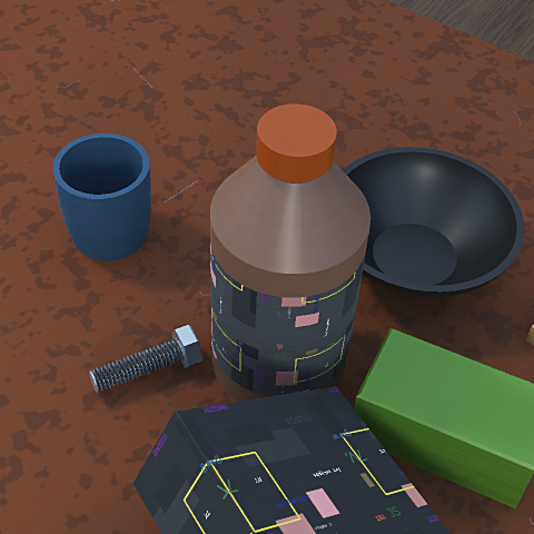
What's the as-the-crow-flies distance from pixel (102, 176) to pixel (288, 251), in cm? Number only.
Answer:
18.2
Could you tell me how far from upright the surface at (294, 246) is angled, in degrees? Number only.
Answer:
35
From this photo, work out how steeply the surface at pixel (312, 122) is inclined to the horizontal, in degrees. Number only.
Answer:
0
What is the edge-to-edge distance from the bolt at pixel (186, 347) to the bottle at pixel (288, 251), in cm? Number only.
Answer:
0.5
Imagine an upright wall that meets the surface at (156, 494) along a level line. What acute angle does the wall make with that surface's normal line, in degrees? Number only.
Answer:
61
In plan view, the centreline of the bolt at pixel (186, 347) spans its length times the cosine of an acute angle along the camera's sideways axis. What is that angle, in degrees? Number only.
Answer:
27
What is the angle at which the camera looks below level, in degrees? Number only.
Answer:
49
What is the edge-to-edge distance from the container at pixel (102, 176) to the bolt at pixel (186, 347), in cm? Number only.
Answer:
6.1
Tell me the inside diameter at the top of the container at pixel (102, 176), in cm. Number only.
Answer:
4.2
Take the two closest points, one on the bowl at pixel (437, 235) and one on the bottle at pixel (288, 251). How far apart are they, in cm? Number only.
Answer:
1.5
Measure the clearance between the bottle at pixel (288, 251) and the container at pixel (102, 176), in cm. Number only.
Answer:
6.5
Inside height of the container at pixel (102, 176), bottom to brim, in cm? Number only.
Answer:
4.6
